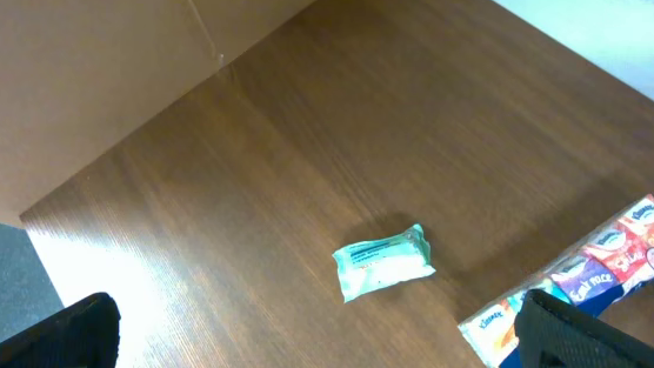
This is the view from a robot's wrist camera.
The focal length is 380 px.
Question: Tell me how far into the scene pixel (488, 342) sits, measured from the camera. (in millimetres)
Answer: 396 millimetres.

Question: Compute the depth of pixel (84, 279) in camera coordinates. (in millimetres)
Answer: Looks like 533 millimetres.

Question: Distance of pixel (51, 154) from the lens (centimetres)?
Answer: It's roughly 55.0 centimetres from the lens.

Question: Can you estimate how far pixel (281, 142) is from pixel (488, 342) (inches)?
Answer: About 14.8 inches, straight-line.

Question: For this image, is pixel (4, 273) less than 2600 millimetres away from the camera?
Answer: yes

